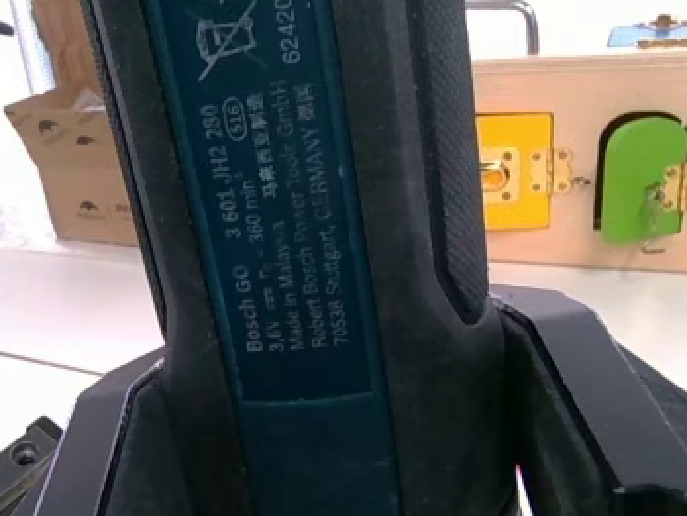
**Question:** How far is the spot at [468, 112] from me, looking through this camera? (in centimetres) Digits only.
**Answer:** 7.2

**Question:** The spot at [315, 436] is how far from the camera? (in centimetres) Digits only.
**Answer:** 7.5

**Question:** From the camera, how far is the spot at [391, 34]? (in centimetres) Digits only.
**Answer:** 6.6

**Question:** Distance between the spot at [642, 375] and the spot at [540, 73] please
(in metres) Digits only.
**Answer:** 0.393

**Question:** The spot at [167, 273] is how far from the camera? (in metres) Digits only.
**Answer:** 0.073

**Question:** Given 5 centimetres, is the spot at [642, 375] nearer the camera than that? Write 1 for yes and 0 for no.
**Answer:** 0

